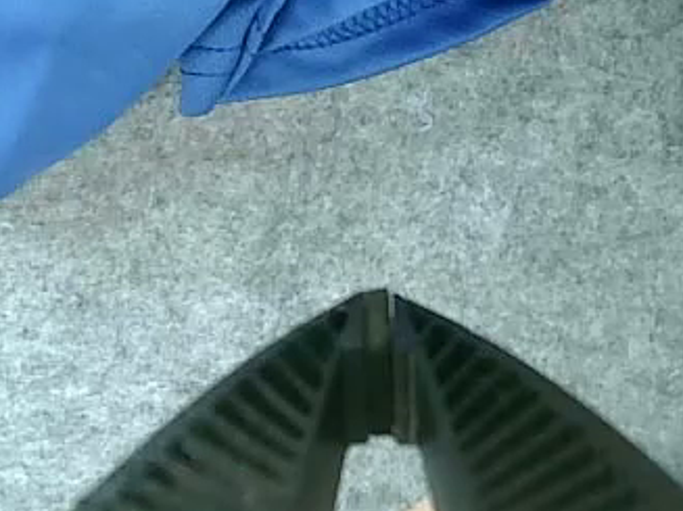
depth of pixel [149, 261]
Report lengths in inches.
approx. 9.5 in
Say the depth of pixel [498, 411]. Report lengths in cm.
approx. 10.3 cm
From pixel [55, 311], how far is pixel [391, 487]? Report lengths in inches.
approx. 3.8 in
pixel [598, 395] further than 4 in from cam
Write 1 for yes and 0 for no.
1
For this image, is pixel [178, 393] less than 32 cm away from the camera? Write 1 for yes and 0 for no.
1
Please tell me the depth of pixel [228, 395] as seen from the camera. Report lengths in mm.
approx. 107 mm
